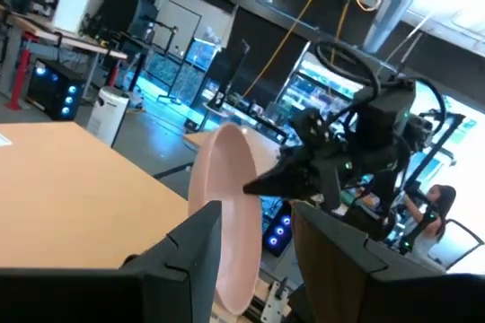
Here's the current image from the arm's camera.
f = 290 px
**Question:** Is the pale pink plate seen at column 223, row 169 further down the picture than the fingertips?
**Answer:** No.

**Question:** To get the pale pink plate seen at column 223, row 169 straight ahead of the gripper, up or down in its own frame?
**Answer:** It's down in the gripper's frame.

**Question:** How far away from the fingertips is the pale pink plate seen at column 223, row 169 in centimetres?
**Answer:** It's 25.5 cm.

